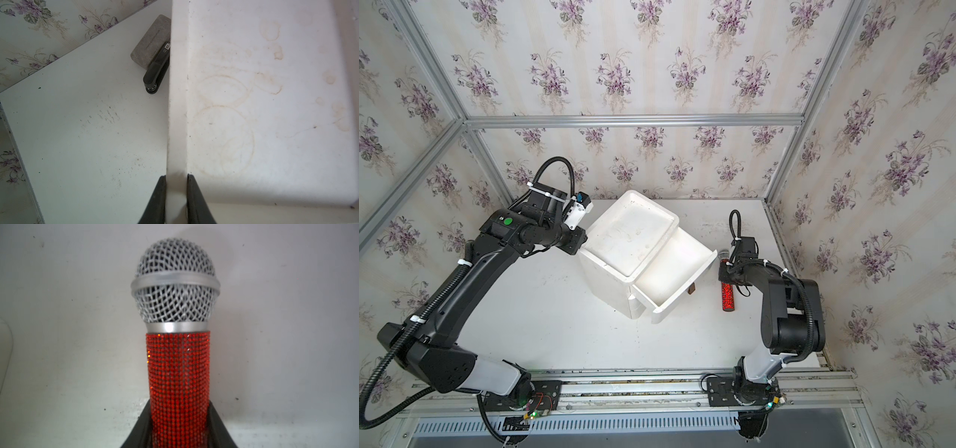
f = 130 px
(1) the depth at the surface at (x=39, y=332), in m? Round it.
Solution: The camera is 0.12 meters from the surface at (x=39, y=332).
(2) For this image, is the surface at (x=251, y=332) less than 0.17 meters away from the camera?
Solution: Yes
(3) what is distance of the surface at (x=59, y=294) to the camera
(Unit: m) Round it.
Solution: 0.12 meters or so.
